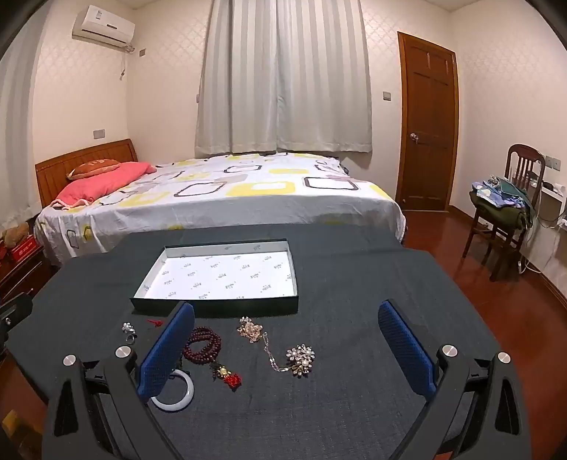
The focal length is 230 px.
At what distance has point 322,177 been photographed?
1054 mm

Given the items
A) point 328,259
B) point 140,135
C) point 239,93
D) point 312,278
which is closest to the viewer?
point 312,278

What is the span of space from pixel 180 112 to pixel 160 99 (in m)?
0.311

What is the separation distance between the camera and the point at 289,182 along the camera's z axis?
3.107 ft

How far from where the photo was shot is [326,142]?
196.3 cm

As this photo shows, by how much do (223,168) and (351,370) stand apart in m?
1.390

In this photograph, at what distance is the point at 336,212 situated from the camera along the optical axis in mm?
768

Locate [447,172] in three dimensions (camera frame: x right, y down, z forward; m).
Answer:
(1.938, -0.709, 2.113)

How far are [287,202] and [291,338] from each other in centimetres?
51.3

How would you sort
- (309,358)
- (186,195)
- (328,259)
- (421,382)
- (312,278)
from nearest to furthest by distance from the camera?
1. (421,382)
2. (309,358)
3. (312,278)
4. (328,259)
5. (186,195)

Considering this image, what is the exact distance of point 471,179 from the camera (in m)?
1.859

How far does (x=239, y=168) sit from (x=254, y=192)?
663mm

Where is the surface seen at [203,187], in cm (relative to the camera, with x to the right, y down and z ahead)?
(-37.3, -20.3, 100.1)

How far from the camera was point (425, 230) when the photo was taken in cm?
187.5

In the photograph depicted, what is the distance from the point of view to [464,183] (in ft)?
6.550

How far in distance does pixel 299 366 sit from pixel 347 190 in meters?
0.698

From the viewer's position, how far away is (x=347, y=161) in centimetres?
210.2

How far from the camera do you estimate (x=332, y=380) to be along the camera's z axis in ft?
0.828

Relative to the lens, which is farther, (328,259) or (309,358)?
(328,259)

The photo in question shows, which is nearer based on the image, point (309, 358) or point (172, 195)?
point (309, 358)

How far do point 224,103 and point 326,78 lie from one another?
0.976m

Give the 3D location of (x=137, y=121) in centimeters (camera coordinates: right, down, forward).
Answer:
(-159.9, -121.6, 189.9)

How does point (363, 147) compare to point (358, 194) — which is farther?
point (363, 147)
